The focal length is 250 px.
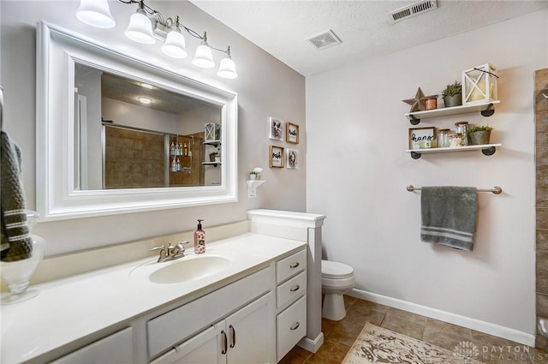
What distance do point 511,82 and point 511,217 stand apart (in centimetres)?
102

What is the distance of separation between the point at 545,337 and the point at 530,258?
527 mm

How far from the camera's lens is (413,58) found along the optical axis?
2266mm

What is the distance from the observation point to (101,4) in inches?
44.3

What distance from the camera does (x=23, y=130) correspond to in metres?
1.06

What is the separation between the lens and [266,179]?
2.34m

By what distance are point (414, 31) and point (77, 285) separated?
9.18 feet

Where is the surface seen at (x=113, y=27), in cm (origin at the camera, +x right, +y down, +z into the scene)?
(-85, -82, 131)

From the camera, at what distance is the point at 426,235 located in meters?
2.13

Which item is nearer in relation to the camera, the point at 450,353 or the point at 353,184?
the point at 450,353

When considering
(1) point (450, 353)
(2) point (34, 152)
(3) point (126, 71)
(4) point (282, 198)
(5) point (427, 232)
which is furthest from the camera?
(4) point (282, 198)

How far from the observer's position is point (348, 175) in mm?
2641

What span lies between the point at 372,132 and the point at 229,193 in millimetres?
1558

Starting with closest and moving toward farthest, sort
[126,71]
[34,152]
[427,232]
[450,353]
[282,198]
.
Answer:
[34,152] → [126,71] → [450,353] → [427,232] → [282,198]

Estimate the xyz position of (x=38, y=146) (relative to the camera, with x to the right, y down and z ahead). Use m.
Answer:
(-1.04, -0.16, 1.08)

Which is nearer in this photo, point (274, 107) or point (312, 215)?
point (312, 215)

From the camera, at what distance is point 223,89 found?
1.88m

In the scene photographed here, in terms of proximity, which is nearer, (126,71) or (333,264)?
(126,71)

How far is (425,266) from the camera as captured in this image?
7.34 ft

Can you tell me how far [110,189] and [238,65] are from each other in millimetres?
1388

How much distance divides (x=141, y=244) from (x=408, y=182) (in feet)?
7.32

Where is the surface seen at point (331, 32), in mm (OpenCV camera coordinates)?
(478, -1240, 2039)

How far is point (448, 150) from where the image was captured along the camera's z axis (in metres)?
2.02
